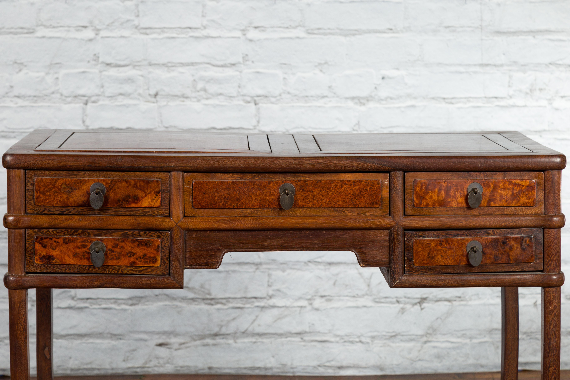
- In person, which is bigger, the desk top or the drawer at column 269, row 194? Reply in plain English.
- When sizing up the desk top and the drawer at column 269, row 194, the larger one is the desk top.
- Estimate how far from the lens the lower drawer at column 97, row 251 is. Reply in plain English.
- In camera coordinates, the lower drawer at column 97, row 251 has a depth of 5.8 feet.
